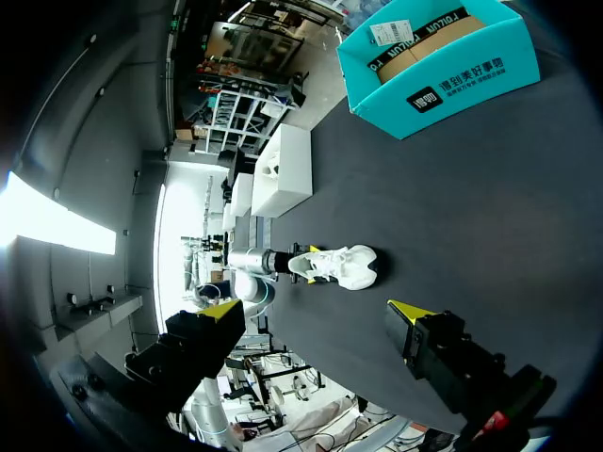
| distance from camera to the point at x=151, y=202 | 3.553 metres |
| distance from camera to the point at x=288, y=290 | 0.871 metres |
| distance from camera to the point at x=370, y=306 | 0.453 metres |
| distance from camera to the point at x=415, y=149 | 0.364 metres |
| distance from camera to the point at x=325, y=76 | 2.258 metres |
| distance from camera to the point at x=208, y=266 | 3.977 metres |
